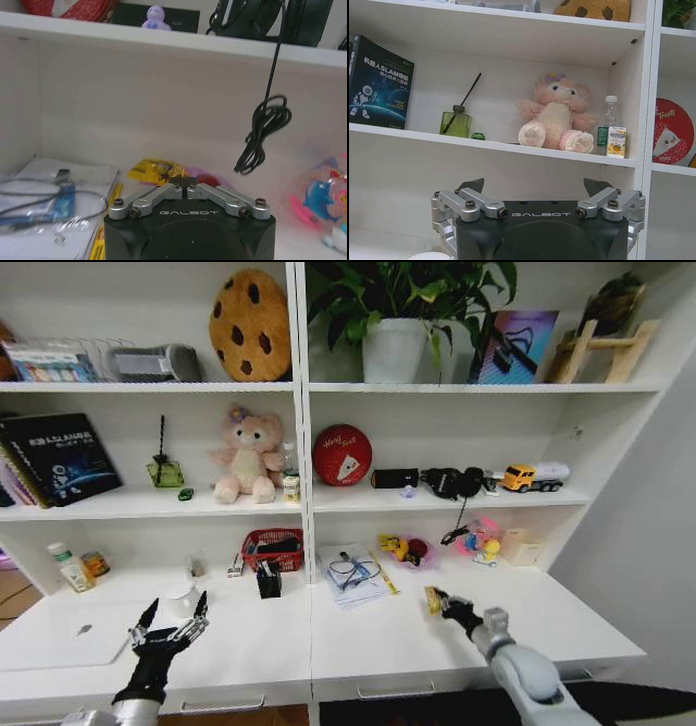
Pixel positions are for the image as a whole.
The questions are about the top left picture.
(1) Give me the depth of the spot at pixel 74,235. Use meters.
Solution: Around 0.338 meters.
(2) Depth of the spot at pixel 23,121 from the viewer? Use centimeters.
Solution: 50.6 centimeters or so.
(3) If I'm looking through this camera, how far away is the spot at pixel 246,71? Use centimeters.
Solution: 48.1 centimeters from the camera.
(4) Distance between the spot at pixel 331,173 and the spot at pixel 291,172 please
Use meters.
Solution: About 0.111 meters, straight-line.
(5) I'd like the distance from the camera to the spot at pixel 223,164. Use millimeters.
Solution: 547 millimeters from the camera.
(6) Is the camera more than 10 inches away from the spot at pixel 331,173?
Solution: Yes.
